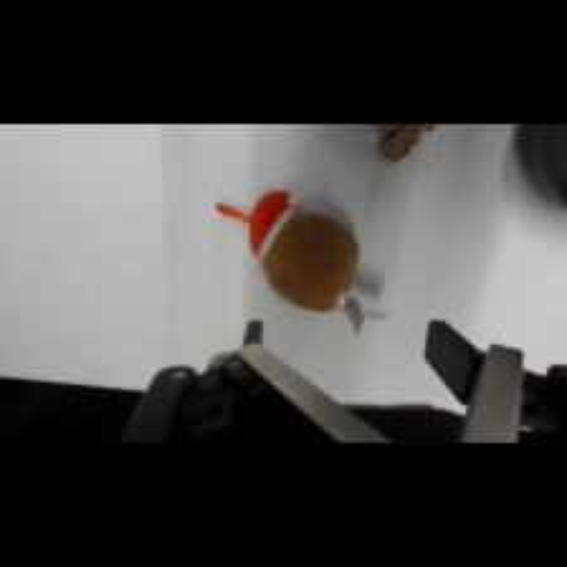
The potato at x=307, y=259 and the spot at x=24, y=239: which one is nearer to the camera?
The potato at x=307, y=259.
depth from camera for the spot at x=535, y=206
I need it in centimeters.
33.3 centimeters.
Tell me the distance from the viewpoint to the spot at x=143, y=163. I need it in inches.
13.7 inches.
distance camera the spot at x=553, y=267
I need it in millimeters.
350 millimeters.
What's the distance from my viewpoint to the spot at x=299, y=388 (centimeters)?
8.9 centimeters.
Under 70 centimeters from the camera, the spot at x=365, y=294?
Yes.
